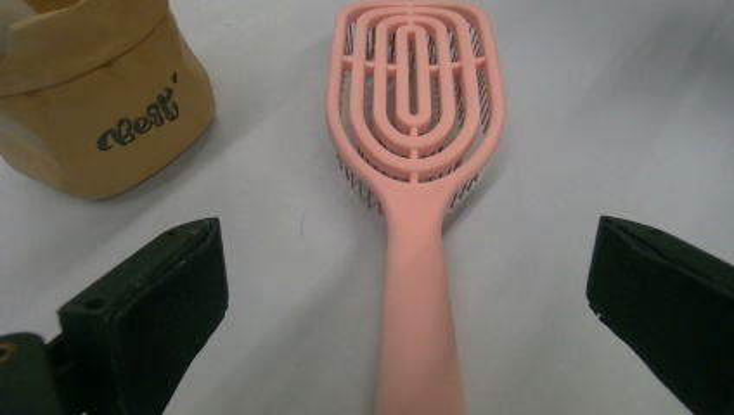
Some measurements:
### What's the depth to the point at (156, 194)? I need it in meters.
roughly 0.167 meters

### Can you tell how far the point at (77, 286) is from the camera? I need it in meters.
roughly 0.146 meters

### Quick one: how much further out is the point at (688, 234) than the point at (21, 31)? I need it in meters.
roughly 0.068 meters

### does the point at (305, 109) exceed 0.1 meters in distance from the camera
yep

